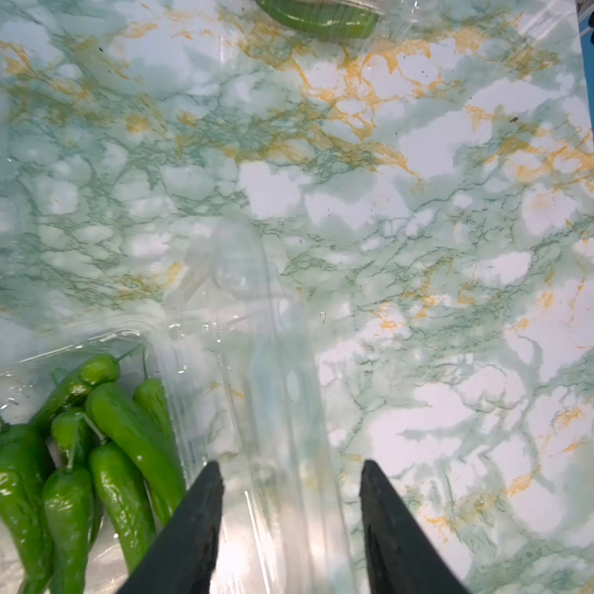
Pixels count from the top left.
(1) Is the fingertip distance to the peppers at pixel (76, 462) shorter than 400 mm?
Solution: yes
